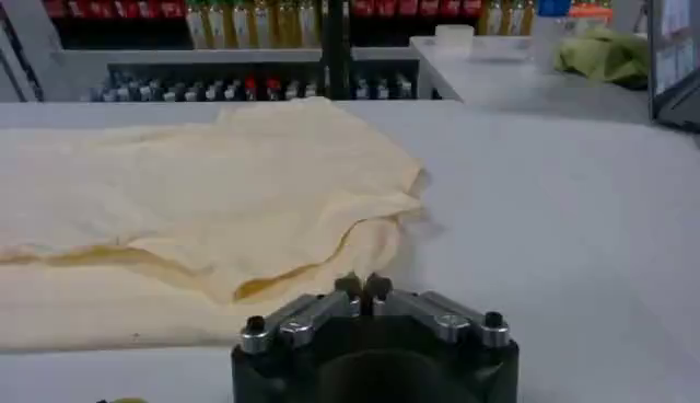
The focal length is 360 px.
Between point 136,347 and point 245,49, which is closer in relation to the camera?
point 136,347

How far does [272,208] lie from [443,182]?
0.17 m

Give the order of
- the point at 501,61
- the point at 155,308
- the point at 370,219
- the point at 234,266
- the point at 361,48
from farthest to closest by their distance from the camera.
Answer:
the point at 361,48 → the point at 501,61 → the point at 370,219 → the point at 234,266 → the point at 155,308

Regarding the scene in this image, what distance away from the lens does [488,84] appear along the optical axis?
2.154ft

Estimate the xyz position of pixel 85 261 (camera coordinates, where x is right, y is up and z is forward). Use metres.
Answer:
(-0.195, -0.038, 0.260)

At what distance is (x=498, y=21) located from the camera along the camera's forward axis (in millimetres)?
1205

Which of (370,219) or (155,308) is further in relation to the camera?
(370,219)

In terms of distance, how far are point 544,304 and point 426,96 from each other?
983 mm

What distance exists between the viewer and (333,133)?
1.482ft

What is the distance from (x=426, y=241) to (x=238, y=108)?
0.38m

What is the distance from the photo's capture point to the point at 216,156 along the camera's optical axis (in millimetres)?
402

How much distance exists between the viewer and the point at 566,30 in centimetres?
74.4

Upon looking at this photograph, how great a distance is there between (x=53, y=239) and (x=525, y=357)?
1.129ft

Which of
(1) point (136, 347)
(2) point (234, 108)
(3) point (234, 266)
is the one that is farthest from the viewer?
(2) point (234, 108)

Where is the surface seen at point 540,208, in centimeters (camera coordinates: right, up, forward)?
(16.5, 0.0, 31.9)

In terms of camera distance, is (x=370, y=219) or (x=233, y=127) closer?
(x=370, y=219)

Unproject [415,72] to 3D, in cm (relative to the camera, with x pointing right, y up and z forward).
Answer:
(23.5, 52.4, 139.9)

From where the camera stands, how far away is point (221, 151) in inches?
16.13

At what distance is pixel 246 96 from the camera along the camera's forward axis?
132.2cm

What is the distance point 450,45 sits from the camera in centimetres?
93.6

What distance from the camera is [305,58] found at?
1.23 meters

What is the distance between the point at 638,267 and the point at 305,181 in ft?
0.92

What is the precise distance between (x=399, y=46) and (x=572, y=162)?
95.8cm
